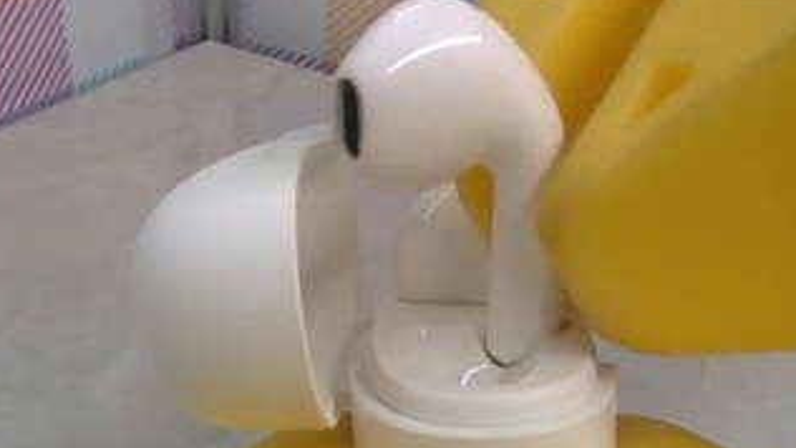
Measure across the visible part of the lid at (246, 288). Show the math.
Real size: about 2.0 cm
Endpoints: (246, 149), (246, 429)
Size in the image = 429 - 149 = 280 px
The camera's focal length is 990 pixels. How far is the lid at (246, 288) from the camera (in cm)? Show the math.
Distance from the camera = focal length * real size / size in the image = 990 * 2.0 / 280 = 7.1 cm
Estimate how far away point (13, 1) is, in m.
0.754
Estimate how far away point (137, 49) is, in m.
0.891
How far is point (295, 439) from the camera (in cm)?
7.9
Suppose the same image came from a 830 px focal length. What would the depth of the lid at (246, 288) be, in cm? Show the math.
Distance from the camera = focal length * real size / size in the image = 830 * 2.0 / 280 = 5.9 cm
